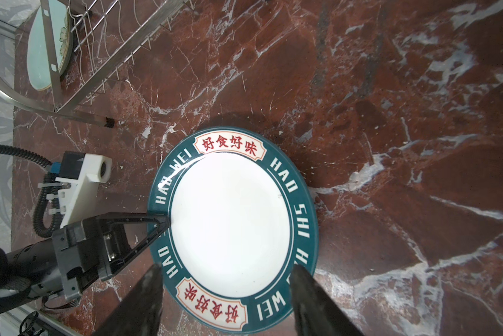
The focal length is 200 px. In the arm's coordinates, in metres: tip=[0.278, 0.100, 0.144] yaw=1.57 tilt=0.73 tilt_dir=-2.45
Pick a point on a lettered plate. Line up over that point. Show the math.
Lettered plate: pixel (230, 191)
Going straight down, the gripper lands at: (282, 220)
Error right in the picture: about -0.060 m
Error up in the picture: about 0.024 m
Picture right, in the arm's axes = (cos(yaw), sin(yaw)) = (cos(1.57), sin(1.57)) = (0.001, 1.000)
Picture up, in the arm's axes = (-sin(yaw), cos(yaw)) = (-1.000, 0.001)
Move = error right * picture right + error up * picture up = -0.060 * (0.001, 1.000) + 0.024 * (-1.000, 0.001) = (-0.024, -0.060) m
Goal = tip + move = (0.278, 0.100) + (-0.024, -0.060) = (0.254, 0.040) m
Length of the move = sqrt((-0.024)^2 + (-0.060)^2) = 0.065 m
Lined up to begin with (within 0.02 m)? 0.065 >= 0.02, so no
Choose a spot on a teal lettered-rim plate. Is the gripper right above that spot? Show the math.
Teal lettered-rim plate: pixel (250, 314)
Going straight down, the gripper lands at: (282, 220)
Error right in the picture: about -0.034 m
Error up in the picture: about -0.089 m
Picture right, in the arm's axes = (cos(yaw), sin(yaw)) = (cos(1.57), sin(1.57)) = (0.001, 1.000)
Picture up, in the arm's axes = (-sin(yaw), cos(yaw)) = (-1.000, 0.001)
Move = error right * picture right + error up * picture up = -0.034 * (0.001, 1.000) + (-0.089) * (-1.000, 0.001) = (0.089, -0.034) m
Goal = tip + move = (0.278, 0.100) + (0.089, -0.034) = (0.367, 0.066) m
Length of the move = sqrt(0.089^2 + (-0.034)^2) = 0.095 m
Lined up (within 0.02 m)? 0.095 >= 0.02, so no
